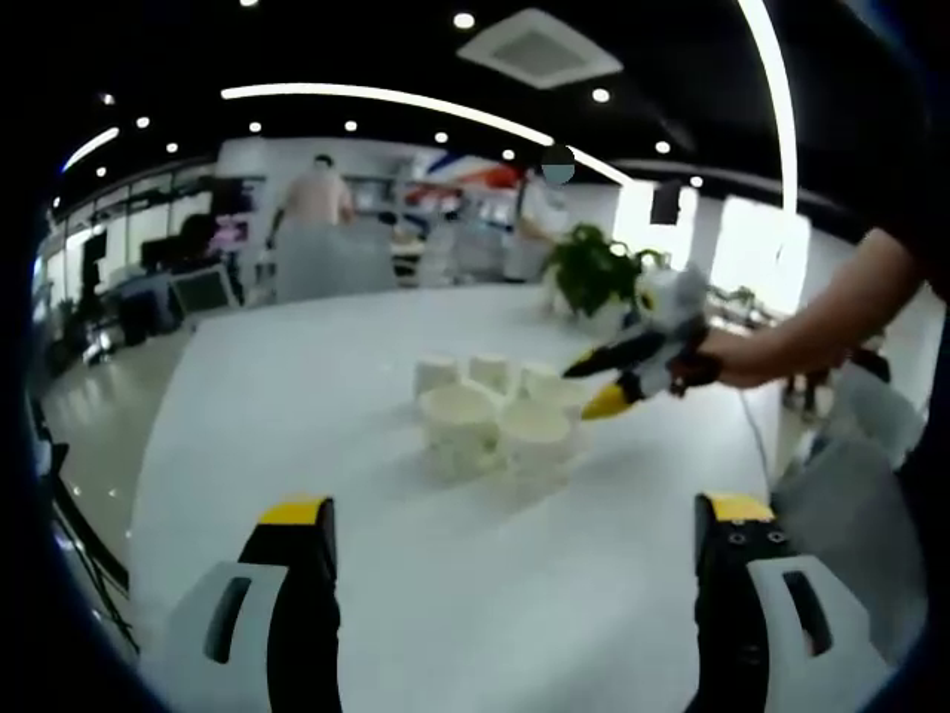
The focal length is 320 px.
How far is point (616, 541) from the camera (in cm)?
26.0
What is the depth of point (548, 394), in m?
0.374
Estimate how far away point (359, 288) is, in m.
1.012
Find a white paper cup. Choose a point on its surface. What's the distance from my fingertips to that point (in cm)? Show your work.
Where the fingertips would meet: at (498, 487), depth: about 12.4 cm
White paper cup: at (460, 415), depth: about 29.5 cm
Ahead = object depth - fingertip depth = 29.5 - 12.4 = 17.1 cm
Right of the fingertips: about -3.9 cm
Down from the fingertips: about -0.3 cm
Distance = sqrt(ahead^2 + right^2 + down^2) = sqrt(17.1^2 + (-3.9)^2 + (-0.3)^2) = 17.5 cm
